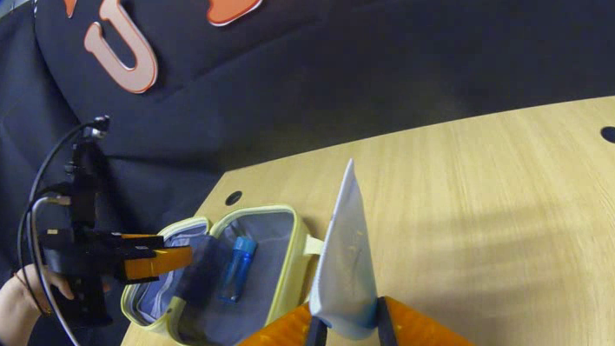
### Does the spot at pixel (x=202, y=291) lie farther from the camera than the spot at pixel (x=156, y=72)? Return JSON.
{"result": false}

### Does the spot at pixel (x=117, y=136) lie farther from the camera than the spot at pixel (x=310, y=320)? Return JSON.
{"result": true}

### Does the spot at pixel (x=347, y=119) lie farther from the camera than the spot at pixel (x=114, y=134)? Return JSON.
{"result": false}

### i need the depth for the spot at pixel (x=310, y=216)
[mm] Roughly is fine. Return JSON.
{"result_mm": 526}

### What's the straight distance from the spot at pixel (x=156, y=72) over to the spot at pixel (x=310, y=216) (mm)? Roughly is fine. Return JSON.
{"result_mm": 502}

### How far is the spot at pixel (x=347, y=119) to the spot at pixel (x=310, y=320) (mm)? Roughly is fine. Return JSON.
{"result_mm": 515}

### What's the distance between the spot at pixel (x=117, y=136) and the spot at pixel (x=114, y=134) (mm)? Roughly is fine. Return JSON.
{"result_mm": 16}

